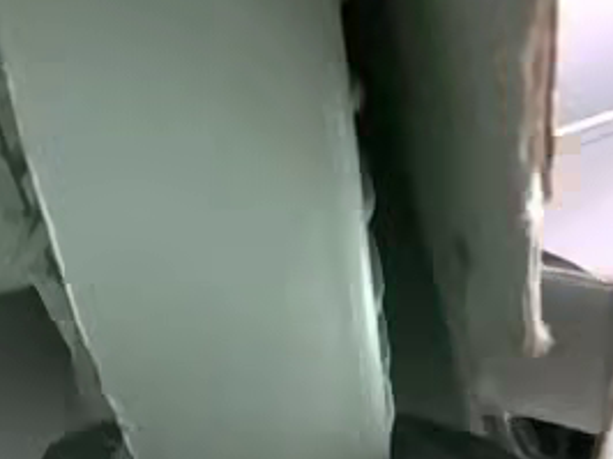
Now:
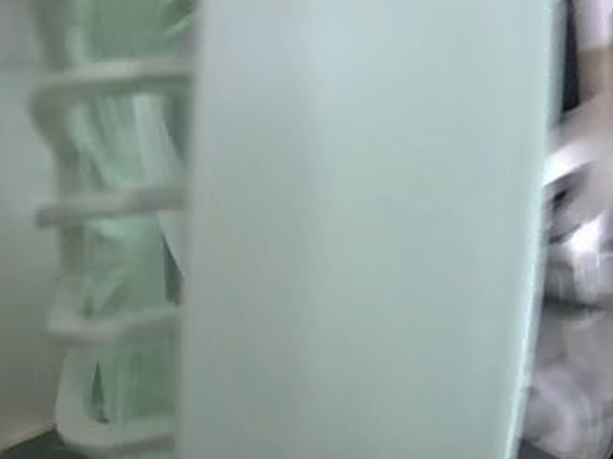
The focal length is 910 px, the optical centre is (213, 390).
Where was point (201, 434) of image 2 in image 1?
moved
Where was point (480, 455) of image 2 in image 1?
moved
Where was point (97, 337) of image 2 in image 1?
moved
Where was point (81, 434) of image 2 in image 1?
moved
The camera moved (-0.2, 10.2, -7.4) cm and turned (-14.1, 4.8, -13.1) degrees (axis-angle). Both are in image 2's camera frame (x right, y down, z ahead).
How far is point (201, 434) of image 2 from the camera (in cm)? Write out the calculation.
Same point in image 1: it moved, so can't triangulate
Estimated depth ≈ 6.4 cm
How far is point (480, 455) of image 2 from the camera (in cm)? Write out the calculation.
Same point in image 1: it moved, so can't triangulate
Estimated depth ≈ 6.4 cm
